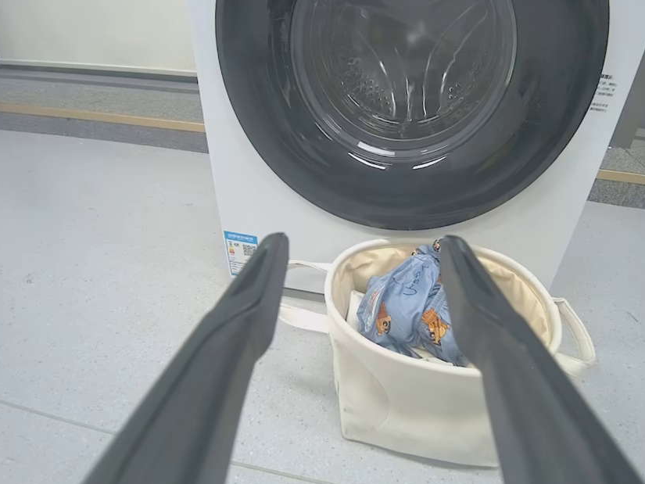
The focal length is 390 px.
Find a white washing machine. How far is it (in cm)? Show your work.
Pixel: (418, 57)
Edge pixels: (203, 108), (621, 108)
Apparent size = 621 - 203 = 418 px
Real size ≈ 59.9 cm
Distance from the camera = focal length · real size / apparent size = 390 · 59.9 / 418 = 55.9 cm
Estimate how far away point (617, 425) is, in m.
0.590
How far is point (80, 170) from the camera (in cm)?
125.3
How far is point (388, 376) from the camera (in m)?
0.461
